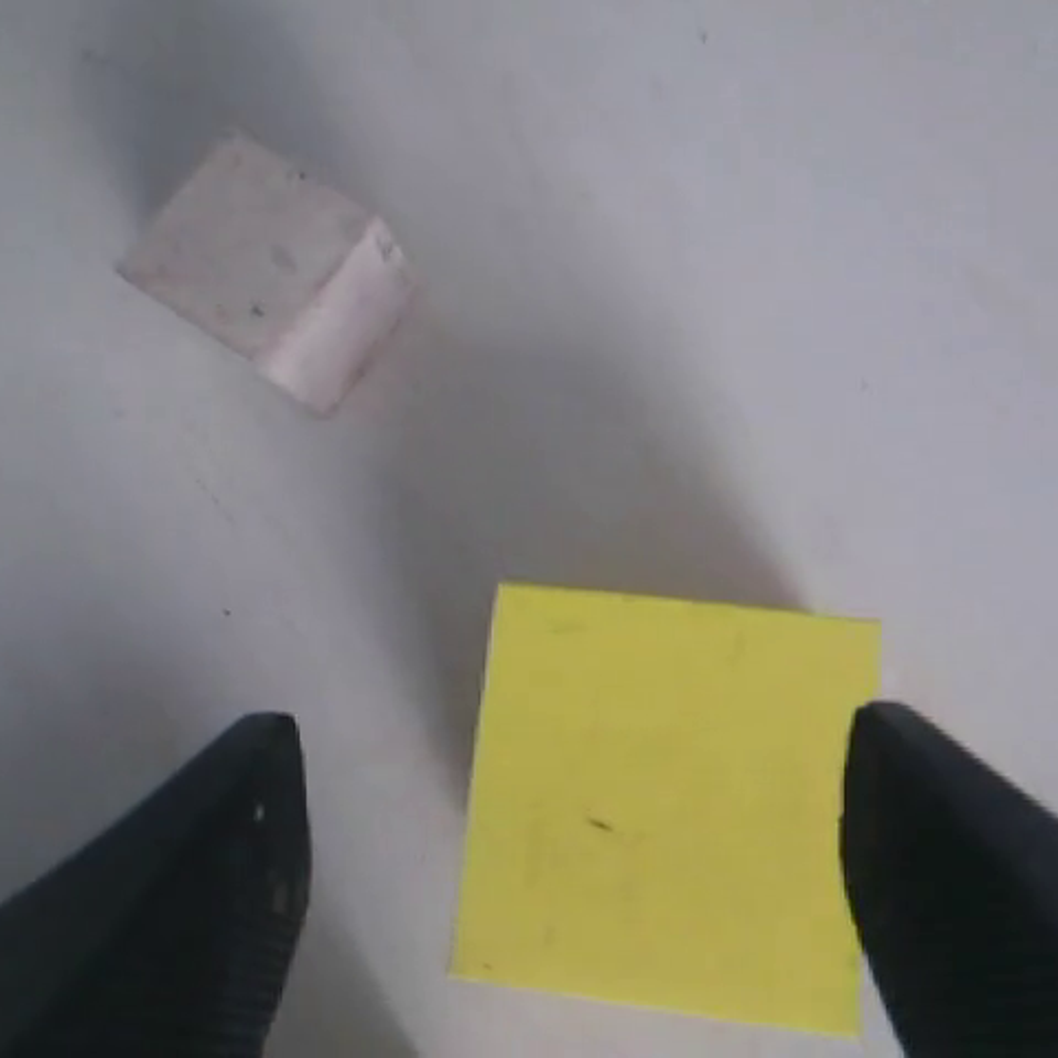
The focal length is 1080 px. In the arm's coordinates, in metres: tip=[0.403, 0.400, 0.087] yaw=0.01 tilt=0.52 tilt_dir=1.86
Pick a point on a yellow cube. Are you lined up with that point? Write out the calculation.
Yellow cube: pixel (666, 803)
Going straight down, the gripper lands at: (612, 748)
Gap right in the image ≈ 0.009 m
Gap up in the image ≈ -0.008 m
Image right, in the arm's axes = (cos(yaw), sin(yaw)) = (cos(0.01), sin(0.01)) = (1.000, 0.010)
Image up, in the arm's axes = (-sin(yaw), cos(yaw)) = (-0.010, 1.000)
Move = gap right · image right + gap up · image up = 0.009 · (1.000, 0.010) + (-0.008) · (-0.010, 1.000) = (0.009, -0.008) m
Target = tip + move = (0.403, 0.400) + (0.009, -0.008) = (0.412, 0.392) m
Length of the move = √(0.009² + (-0.008)²) = 0.012 m
Lined up (within 0.02 m)? 0.012 < 0.02, so yes
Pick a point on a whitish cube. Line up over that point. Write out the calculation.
Whitish cube: pixel (267, 267)
Going straight down, the gripper lands at: (612, 748)
Gap right in the image ≈ -0.074 m
Gap up in the image ≈ 0.091 m
Image right, in the arm's axes = (cos(yaw), sin(yaw)) = (cos(0.01), sin(0.01)) = (1.000, 0.010)
Image up, in the arm's axes = (-sin(yaw), cos(yaw)) = (-0.010, 1.000)
Move = gap right · image right + gap up · image up = -0.074 · (1.000, 0.010) + 0.091 · (-0.010, 1.000) = (-0.075, 0.090) m
Target = tip + move = (0.403, 0.400) + (-0.075, 0.090) = (0.328, 0.490) m
Length of the move = √((-0.075)² + 0.090²) = 0.117 m
Already lined up (within 0.02 m)? 0.117 ≥ 0.02, so no
